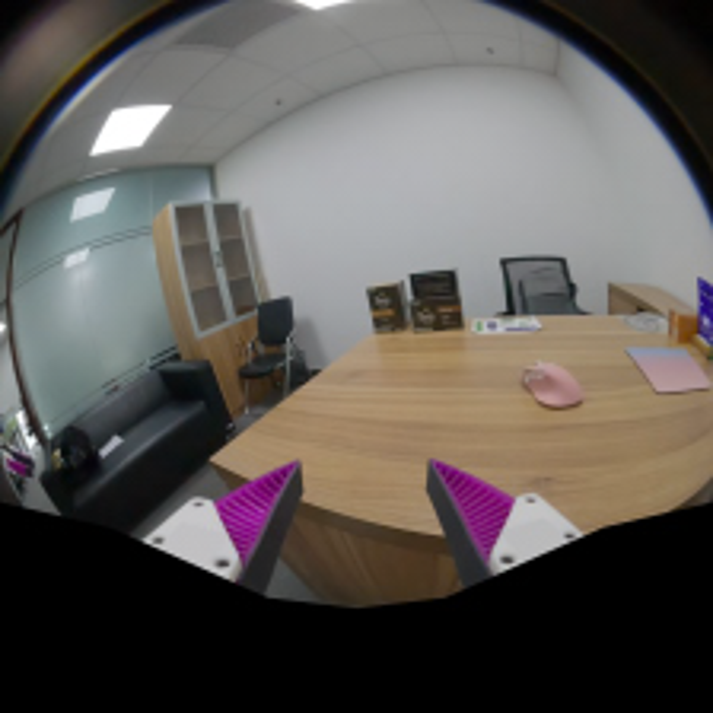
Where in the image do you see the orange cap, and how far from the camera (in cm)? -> This photo doesn't show any orange cap.
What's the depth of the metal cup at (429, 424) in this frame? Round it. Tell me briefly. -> This image doesn't seem to have a metal cup in it.
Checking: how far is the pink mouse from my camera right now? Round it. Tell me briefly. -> The range from the camera to the pink mouse is 33cm.
